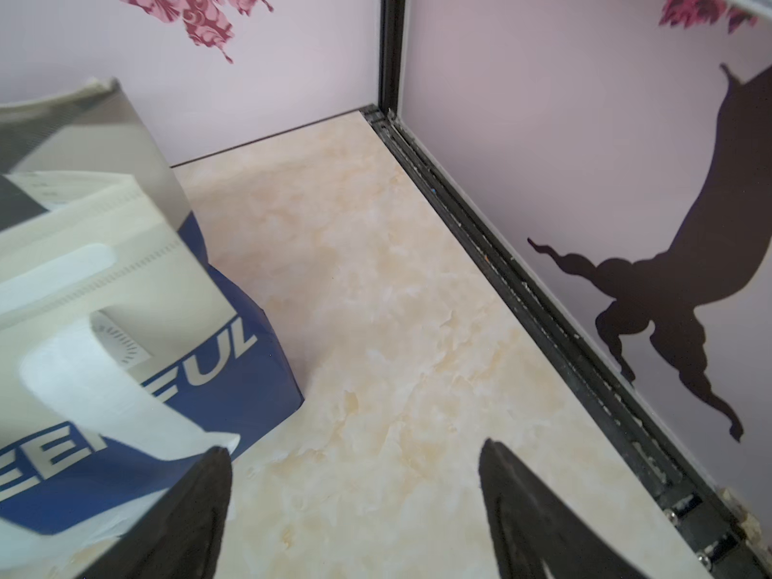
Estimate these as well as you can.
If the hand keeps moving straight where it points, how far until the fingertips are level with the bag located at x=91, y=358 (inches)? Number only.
2.0
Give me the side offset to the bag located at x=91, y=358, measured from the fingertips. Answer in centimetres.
left: 11.7
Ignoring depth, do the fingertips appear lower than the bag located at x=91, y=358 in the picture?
yes
